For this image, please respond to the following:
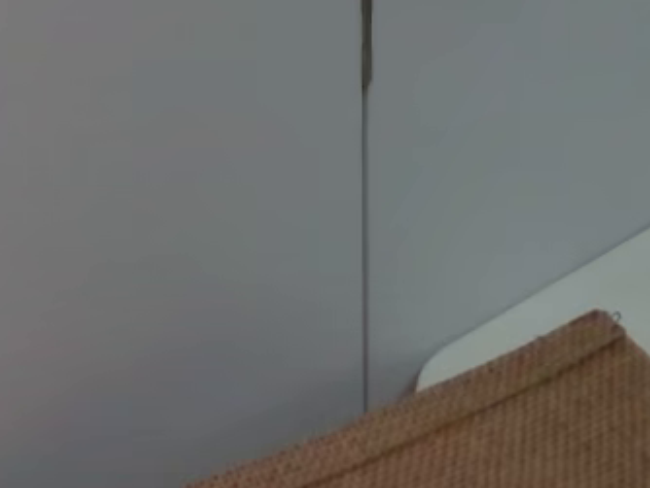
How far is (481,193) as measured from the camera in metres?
0.44

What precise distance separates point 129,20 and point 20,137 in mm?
42

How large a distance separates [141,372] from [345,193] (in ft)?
0.30

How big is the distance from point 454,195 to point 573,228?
0.09m

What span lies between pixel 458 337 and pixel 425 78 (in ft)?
0.36

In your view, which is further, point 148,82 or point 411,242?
point 411,242

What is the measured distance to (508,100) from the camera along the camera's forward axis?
1.440 ft

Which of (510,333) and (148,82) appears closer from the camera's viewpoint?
(148,82)

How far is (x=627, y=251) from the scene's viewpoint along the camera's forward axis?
0.53m

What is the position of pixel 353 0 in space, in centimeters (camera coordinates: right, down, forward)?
(0.8, -7.3, 35.9)

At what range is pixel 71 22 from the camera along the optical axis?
28.3cm

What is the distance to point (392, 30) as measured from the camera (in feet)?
1.24

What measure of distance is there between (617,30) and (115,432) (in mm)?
270

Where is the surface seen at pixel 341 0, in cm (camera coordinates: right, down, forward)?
(0.5, -7.3, 35.5)

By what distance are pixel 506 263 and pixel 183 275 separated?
0.580 ft

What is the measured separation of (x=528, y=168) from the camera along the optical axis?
463 millimetres

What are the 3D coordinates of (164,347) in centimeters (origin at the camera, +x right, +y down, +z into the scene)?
(-4.6, 2.9, 33.5)

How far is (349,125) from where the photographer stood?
1.223 feet

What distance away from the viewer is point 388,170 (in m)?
0.40

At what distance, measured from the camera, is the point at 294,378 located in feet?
1.26

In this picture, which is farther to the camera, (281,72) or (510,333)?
(510,333)
